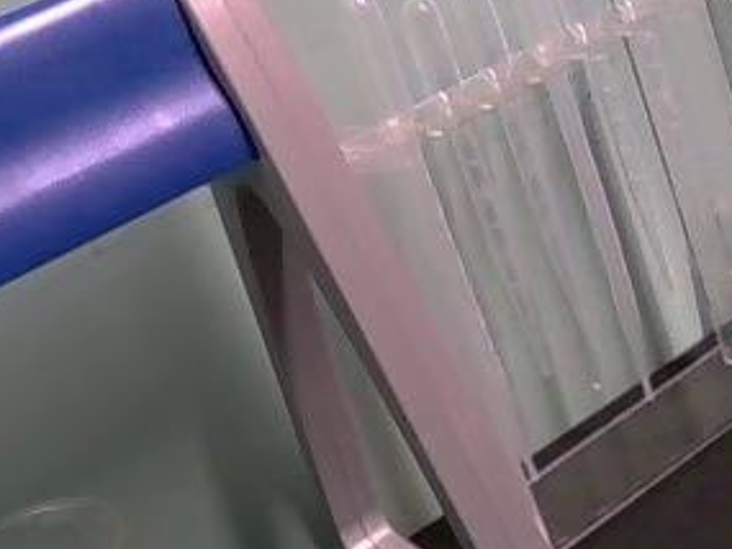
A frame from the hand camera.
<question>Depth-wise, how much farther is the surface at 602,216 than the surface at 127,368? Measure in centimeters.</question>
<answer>7.7 centimeters.</answer>
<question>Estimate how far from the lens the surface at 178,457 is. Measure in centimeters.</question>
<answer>46.1 centimeters.</answer>
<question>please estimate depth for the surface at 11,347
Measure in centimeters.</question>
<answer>41.8 centimeters.</answer>
